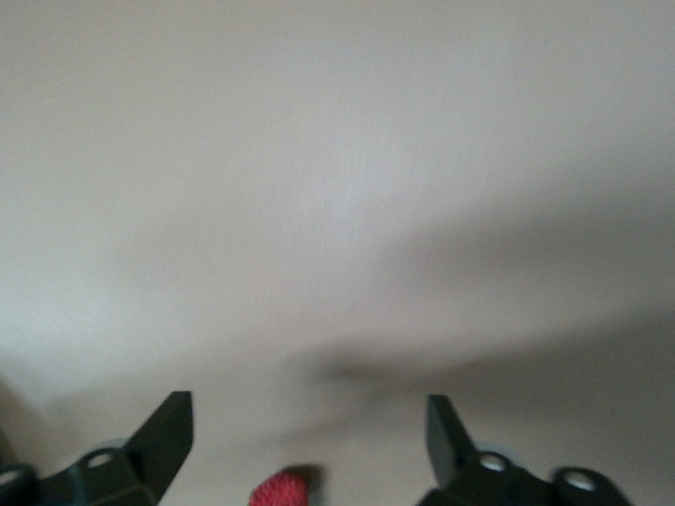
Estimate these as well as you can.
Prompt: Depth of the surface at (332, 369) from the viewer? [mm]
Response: 209 mm

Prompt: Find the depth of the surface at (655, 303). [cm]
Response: 16.2 cm

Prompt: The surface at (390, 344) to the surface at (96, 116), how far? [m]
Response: 0.210 m

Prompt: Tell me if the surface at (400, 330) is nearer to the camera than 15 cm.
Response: no

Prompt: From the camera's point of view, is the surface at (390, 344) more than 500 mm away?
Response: no

